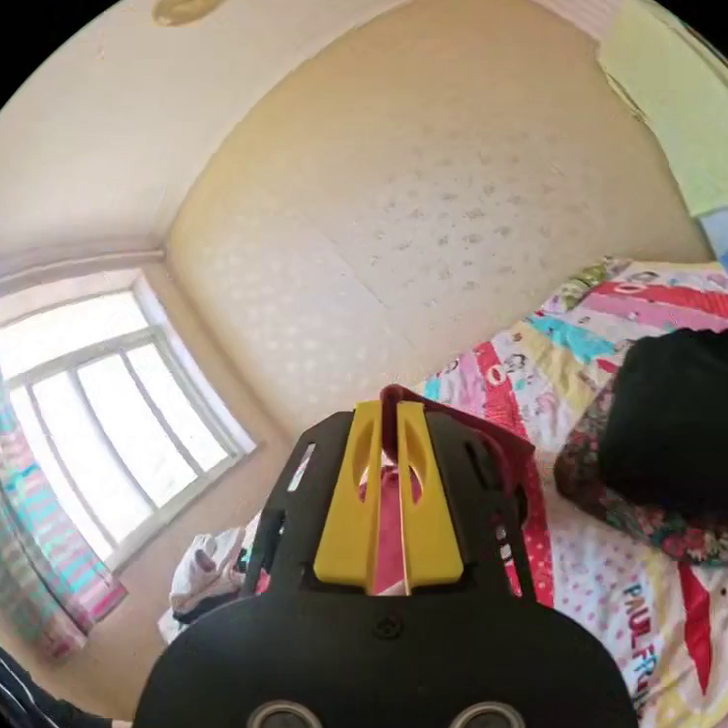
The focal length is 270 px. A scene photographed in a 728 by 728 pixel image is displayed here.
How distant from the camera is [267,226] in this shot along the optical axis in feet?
6.134

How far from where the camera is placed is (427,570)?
2.02 inches

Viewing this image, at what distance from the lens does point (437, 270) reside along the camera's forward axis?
158.4 centimetres

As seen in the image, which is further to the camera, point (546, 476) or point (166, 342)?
point (166, 342)

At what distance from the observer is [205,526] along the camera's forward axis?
1.396m

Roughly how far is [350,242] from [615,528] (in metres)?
1.842

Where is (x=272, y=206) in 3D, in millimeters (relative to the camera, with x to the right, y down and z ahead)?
(-665, -1150, 1809)

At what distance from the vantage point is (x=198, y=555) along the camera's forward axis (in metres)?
0.598

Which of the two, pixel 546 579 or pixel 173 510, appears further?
pixel 173 510

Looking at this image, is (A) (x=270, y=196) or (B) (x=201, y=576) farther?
(A) (x=270, y=196)

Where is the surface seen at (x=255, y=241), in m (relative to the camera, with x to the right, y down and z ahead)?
(-0.818, -0.941, 1.943)

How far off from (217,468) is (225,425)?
1.316 feet

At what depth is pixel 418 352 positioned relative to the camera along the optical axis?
5.769ft

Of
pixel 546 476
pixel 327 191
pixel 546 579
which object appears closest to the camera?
pixel 546 579

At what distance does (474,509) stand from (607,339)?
89.5 cm

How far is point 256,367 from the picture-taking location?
228.1 centimetres

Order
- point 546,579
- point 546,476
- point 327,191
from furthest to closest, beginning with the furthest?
point 327,191 → point 546,476 → point 546,579

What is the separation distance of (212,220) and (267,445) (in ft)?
6.428

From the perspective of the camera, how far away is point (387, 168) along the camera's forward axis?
1.489 meters

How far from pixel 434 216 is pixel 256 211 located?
127.6 centimetres

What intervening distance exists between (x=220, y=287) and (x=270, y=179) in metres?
0.972

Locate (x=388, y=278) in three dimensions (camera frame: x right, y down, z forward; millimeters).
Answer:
(143, -541, 1705)

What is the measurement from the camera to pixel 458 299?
1583 mm
